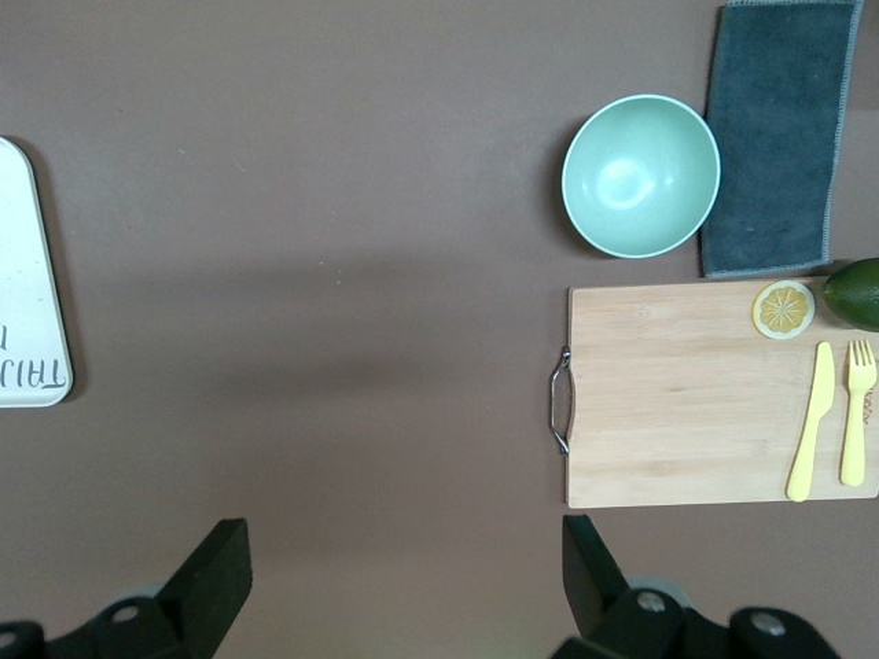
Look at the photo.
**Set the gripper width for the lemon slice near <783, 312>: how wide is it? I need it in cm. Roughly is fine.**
Looks like 6 centimetres.

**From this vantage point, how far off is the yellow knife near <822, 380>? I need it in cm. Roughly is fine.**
Around 53 centimetres.

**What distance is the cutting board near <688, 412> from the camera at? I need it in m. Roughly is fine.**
0.54 metres or so.

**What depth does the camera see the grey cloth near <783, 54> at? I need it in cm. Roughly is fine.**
47 centimetres, roughly.

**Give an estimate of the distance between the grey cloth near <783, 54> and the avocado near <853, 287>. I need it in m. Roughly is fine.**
Roughly 0.22 metres.

